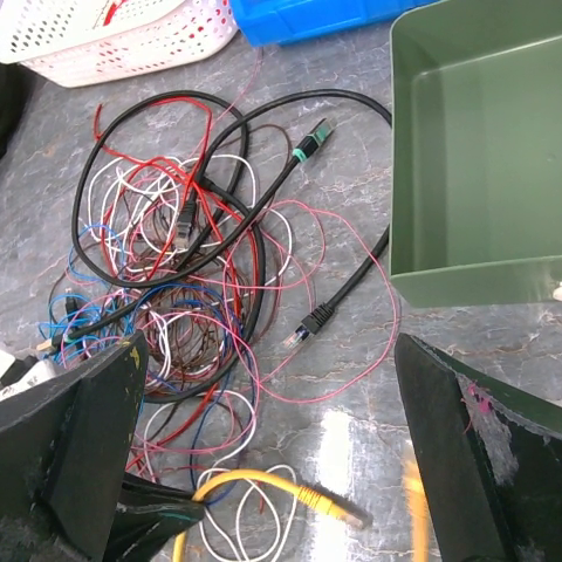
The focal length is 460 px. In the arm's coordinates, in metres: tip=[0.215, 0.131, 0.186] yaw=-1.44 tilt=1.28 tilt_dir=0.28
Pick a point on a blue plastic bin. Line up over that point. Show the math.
Blue plastic bin: at (267, 22)
Where the gripper would land: (400, 402)
Offset right in the picture ≈ -0.068 m
Offset up in the picture ≈ 0.323 m
Picture right, in the arm's axes = (cos(yaw), sin(yaw)) = (cos(-1.44), sin(-1.44)) = (0.130, -0.991)
Picture up, in the arm's axes = (-sin(yaw), cos(yaw)) = (0.991, 0.130)
Move = offset right * picture right + offset up * picture up = -0.068 * (0.130, -0.991) + 0.323 * (0.991, 0.130) = (0.311, 0.109) m
Target = tip + move = (0.215, 0.131) + (0.311, 0.109) = (0.526, 0.240) m
Length of the move = sqrt(0.311^2 + 0.109^2) = 0.330 m
Lined up already (within 0.02 m)? 0.330 >= 0.02, so no
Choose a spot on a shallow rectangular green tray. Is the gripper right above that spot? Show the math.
Shallow rectangular green tray: at (525, 96)
Where the gripper would land: (400, 402)
Offset right in the picture ≈ 0.111 m
Offset up in the picture ≈ 0.200 m
Picture right, in the arm's axes = (cos(yaw), sin(yaw)) = (cos(-1.44), sin(-1.44)) = (0.130, -0.991)
Picture up, in the arm's axes = (-sin(yaw), cos(yaw)) = (0.991, 0.130)
Move = offset right * picture right + offset up * picture up = 0.111 * (0.130, -0.991) + 0.200 * (0.991, 0.130) = (0.213, -0.084) m
Target = tip + move = (0.215, 0.131) + (0.213, -0.084) = (0.428, 0.047) m
Length of the move = sqrt(0.213^2 + (-0.084)^2) = 0.229 m
Lined up (within 0.02 m)? 0.229 >= 0.02, so no
